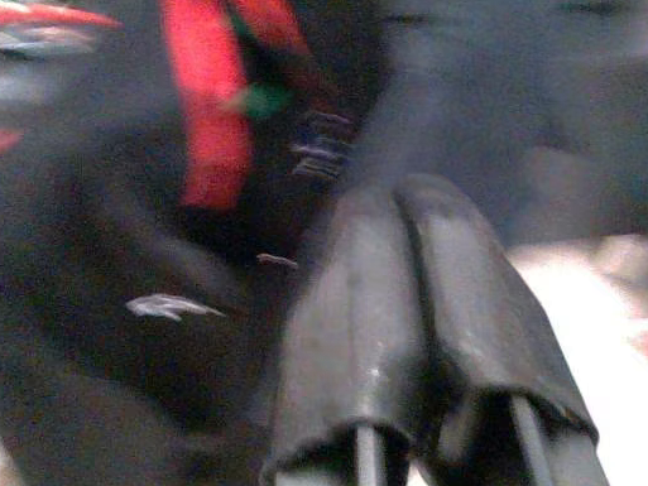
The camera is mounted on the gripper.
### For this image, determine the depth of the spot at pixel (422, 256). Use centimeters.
6.5 cm.

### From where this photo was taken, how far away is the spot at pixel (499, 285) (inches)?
2.4 in.

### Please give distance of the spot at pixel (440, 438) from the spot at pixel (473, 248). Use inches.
0.9 in.

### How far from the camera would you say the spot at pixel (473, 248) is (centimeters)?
6.5 cm.

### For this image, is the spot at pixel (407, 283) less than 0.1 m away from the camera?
Yes.

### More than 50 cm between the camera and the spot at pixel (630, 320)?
Yes.

